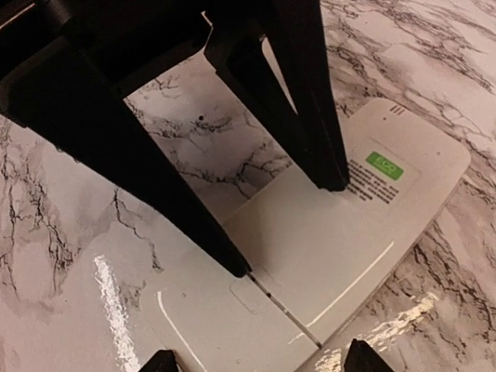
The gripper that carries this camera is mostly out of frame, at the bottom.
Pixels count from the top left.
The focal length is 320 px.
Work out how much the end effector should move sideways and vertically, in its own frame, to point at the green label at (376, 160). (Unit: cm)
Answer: right 4.6 centimetres, up 4.9 centimetres
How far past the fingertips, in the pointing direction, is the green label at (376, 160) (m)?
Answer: approx. 0.053 metres
